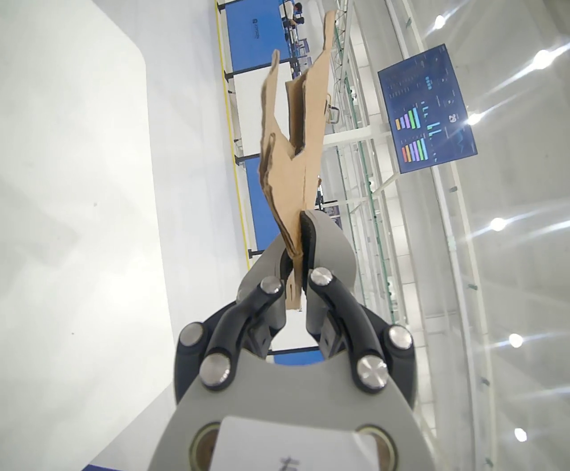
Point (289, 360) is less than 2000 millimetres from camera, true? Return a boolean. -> false
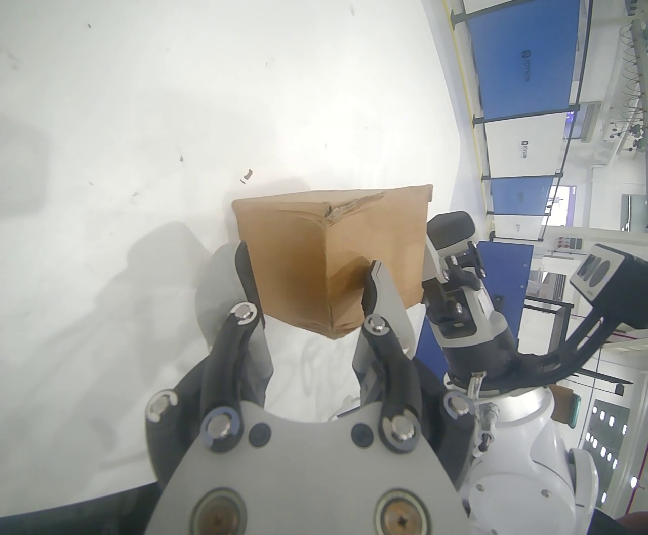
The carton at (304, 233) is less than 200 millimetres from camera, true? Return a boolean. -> true
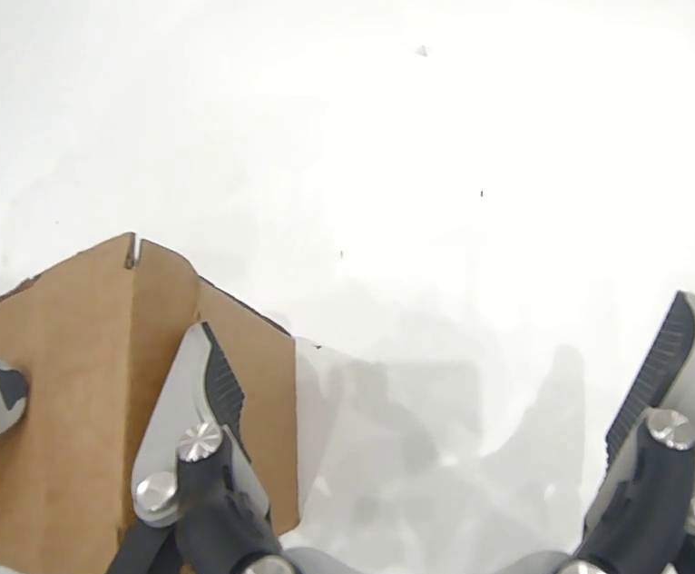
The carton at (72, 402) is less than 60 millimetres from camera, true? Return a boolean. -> false
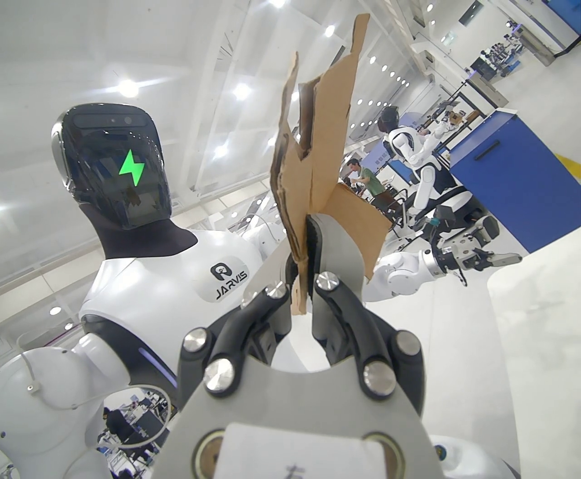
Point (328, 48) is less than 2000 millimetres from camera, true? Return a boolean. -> false
